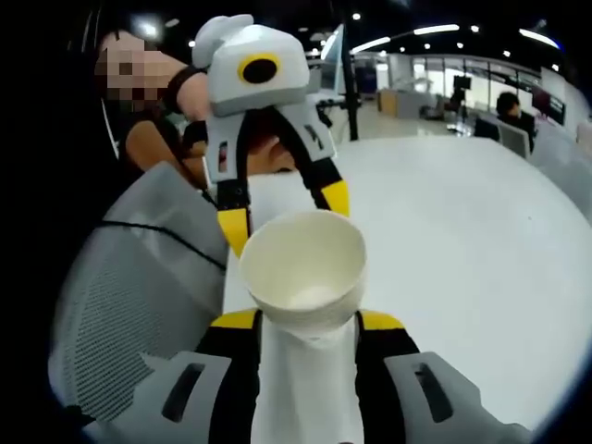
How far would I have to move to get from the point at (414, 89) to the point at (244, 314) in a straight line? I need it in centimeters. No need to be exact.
555
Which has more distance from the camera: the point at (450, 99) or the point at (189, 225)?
point at (450, 99)
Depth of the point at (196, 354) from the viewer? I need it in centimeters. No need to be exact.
6
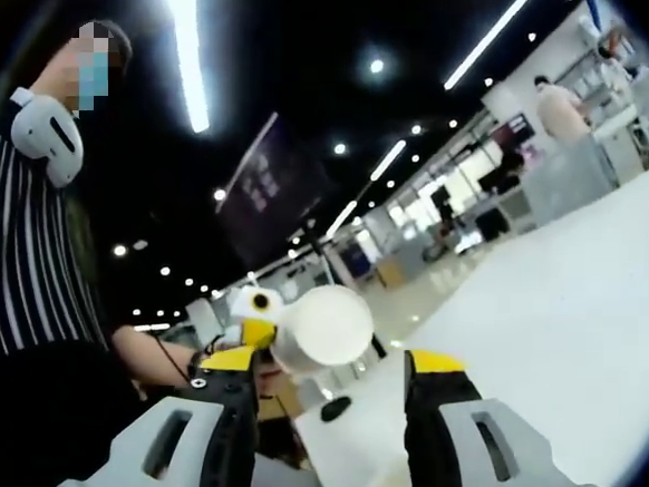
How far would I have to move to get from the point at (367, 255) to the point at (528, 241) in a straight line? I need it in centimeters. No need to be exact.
477
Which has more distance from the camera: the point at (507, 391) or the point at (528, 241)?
point at (528, 241)
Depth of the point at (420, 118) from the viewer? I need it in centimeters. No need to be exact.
377
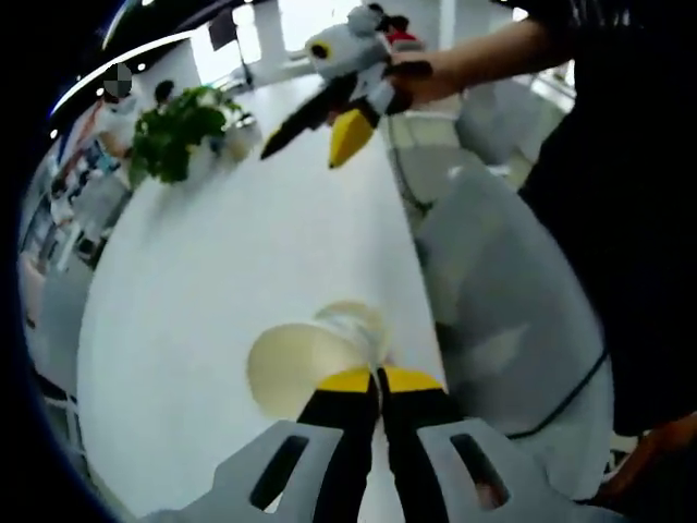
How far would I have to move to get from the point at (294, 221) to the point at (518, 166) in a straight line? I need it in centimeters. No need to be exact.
187
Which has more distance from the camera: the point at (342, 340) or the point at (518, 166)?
point at (518, 166)
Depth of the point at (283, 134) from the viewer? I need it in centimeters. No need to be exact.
23
